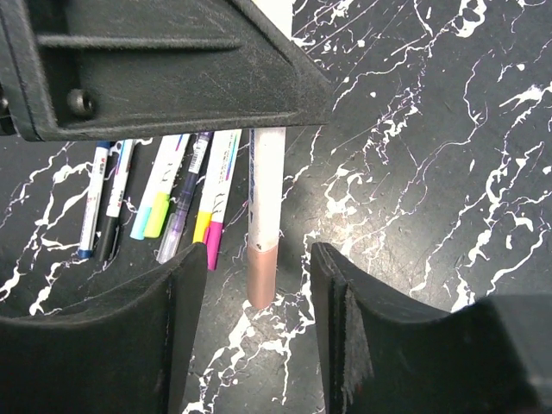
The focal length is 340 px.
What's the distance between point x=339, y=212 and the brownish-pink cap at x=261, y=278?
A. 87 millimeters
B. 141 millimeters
B.
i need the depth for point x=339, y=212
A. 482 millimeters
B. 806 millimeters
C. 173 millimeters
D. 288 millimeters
D.
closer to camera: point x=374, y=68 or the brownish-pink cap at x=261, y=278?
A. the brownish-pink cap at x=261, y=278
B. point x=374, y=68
A.
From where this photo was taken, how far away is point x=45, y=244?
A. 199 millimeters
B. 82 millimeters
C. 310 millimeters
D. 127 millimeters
C.
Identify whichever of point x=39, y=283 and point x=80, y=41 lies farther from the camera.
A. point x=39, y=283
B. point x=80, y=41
A.
